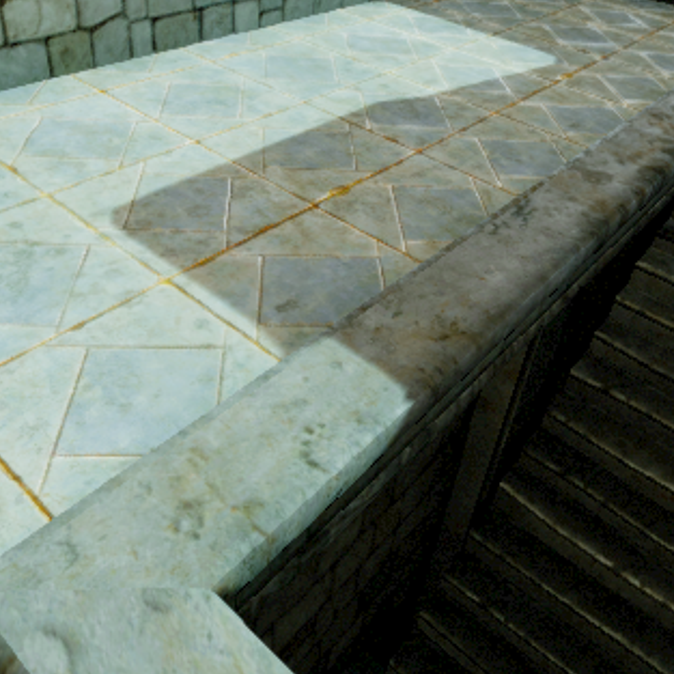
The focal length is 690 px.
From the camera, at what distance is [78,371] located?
112 inches

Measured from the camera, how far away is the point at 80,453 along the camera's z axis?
255cm

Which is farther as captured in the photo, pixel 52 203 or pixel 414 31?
pixel 414 31

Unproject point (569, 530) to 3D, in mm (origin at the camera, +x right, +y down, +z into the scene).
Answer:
(1806, 1465, 5592)

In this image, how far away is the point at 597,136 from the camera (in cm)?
506

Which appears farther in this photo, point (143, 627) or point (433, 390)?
point (433, 390)

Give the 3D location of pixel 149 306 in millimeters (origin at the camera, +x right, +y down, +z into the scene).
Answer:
(-862, -153, 3172)

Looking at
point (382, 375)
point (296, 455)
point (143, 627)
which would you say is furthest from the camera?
point (382, 375)

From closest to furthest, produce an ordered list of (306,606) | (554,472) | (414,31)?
(306,606) → (554,472) → (414,31)

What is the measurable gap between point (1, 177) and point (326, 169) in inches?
75.8

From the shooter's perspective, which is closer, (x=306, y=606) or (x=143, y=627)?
(x=143, y=627)

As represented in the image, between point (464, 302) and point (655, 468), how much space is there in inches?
126

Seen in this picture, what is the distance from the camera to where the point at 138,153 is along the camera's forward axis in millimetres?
4239

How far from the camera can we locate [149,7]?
17.3 ft

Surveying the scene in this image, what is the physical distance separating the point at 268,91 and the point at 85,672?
14.0 feet

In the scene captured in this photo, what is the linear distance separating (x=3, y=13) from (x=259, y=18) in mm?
2480

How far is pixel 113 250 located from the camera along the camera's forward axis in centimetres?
346

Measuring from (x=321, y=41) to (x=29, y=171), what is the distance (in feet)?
10.8

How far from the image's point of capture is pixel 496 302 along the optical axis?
329 cm

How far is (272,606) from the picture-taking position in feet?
12.4

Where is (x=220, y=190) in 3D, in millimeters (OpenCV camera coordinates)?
(-688, -880, 3995)

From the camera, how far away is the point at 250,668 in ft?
6.52

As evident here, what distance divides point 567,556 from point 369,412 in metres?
3.72
